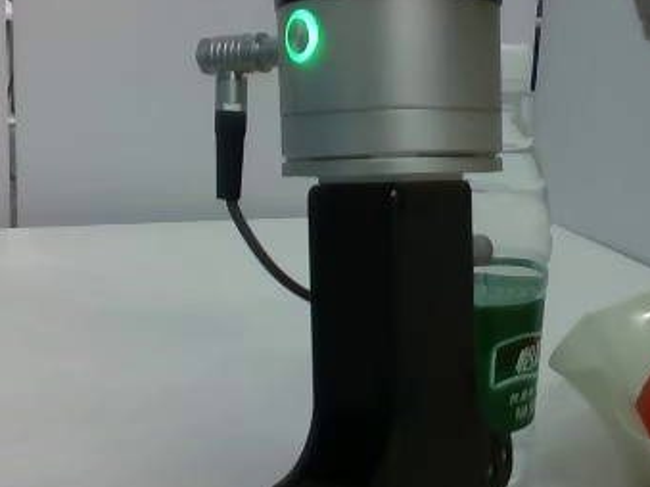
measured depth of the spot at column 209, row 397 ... 55.0 cm
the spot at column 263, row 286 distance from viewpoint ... 73.0 cm
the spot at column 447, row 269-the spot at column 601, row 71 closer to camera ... the spot at column 447, row 269
